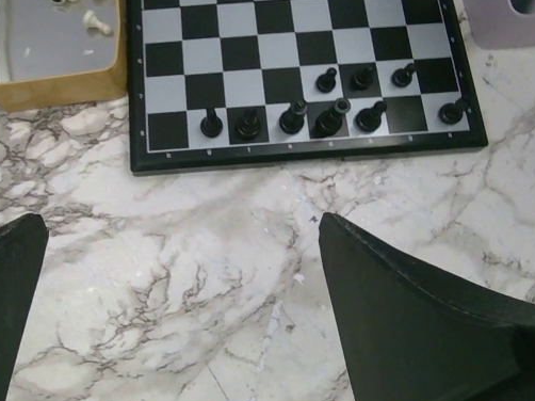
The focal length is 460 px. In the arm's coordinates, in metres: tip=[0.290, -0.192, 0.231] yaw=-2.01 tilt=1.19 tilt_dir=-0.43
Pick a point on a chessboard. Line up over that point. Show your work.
Chessboard: at (297, 61)
Spot straight below the gripper: (200, 278)
Gap right in the image ≈ 0.081 m
Gap up in the image ≈ 0.172 m
Image right, in the arm's axes = (cos(yaw), sin(yaw)) = (cos(-2.01), sin(-2.01)) = (-0.425, -0.905)
Image up, in the arm's axes = (-sin(yaw), cos(yaw)) = (0.905, -0.425)
Move = gap right × image right + gap up × image up = 0.081 × (-0.425, -0.905) + 0.172 × (0.905, -0.425) = (0.121, -0.146) m
Goal = tip + move = (0.290, -0.192) + (0.121, -0.146) = (0.411, -0.338) m
Length of the move = √(0.121² + (-0.146)²) = 0.190 m
Already lined up (within 0.02 m)? 0.190 ≥ 0.02, so no
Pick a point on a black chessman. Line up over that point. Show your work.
Black chessman: at (329, 122)
Spot straight below the gripper: (200, 278)
Gap right in the image ≈ 0.101 m
Gap up in the image ≈ 0.115 m
Image right, in the arm's axes = (cos(yaw), sin(yaw)) = (cos(-2.01), sin(-2.01)) = (-0.425, -0.905)
Image up, in the arm's axes = (-sin(yaw), cos(yaw)) = (0.905, -0.425)
Move = gap right × image right + gap up × image up = 0.101 × (-0.425, -0.905) + 0.115 × (0.905, -0.425) = (0.061, -0.140) m
Goal = tip + move = (0.290, -0.192) + (0.061, -0.140) = (0.351, -0.332) m
Length of the move = √(0.061² + (-0.140)²) = 0.153 m
Already lined up (within 0.02 m)? 0.153 ≥ 0.02, so no
